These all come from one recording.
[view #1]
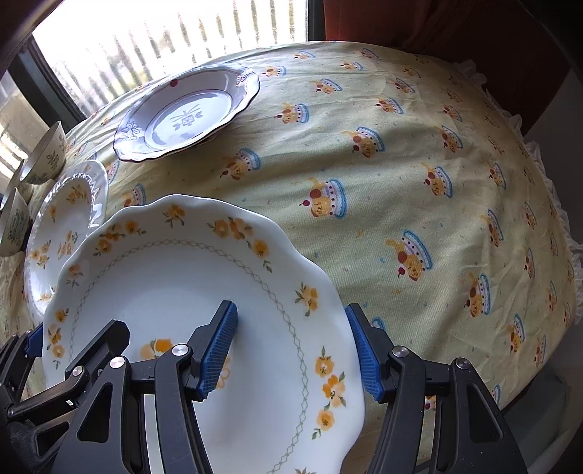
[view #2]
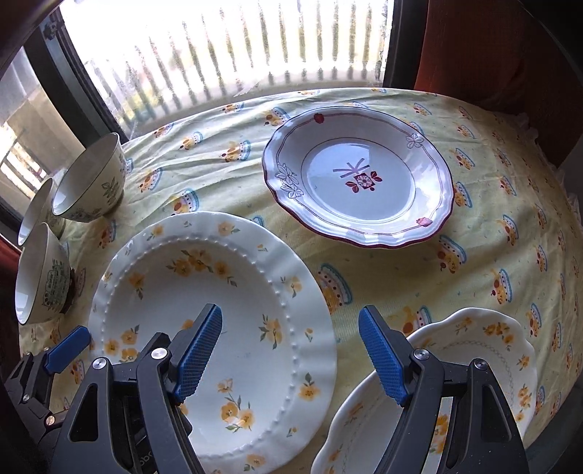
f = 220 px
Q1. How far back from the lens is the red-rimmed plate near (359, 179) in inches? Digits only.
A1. 7.8

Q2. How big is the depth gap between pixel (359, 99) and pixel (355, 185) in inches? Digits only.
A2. 2.9

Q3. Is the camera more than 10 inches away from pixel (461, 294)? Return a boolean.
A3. False

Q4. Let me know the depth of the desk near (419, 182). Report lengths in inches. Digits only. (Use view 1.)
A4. 6.8

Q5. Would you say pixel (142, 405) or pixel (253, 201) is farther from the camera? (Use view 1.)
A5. pixel (253, 201)

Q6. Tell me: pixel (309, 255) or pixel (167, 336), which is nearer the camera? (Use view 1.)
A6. pixel (167, 336)

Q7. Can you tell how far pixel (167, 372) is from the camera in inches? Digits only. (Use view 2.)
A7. 2.5

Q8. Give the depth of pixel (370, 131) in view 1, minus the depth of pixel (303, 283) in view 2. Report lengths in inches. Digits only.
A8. 2.1

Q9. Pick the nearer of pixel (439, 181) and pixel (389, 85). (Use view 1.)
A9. pixel (439, 181)

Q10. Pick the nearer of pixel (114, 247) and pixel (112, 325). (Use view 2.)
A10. pixel (112, 325)

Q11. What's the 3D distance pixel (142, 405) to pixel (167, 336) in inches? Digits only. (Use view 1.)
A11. 2.4

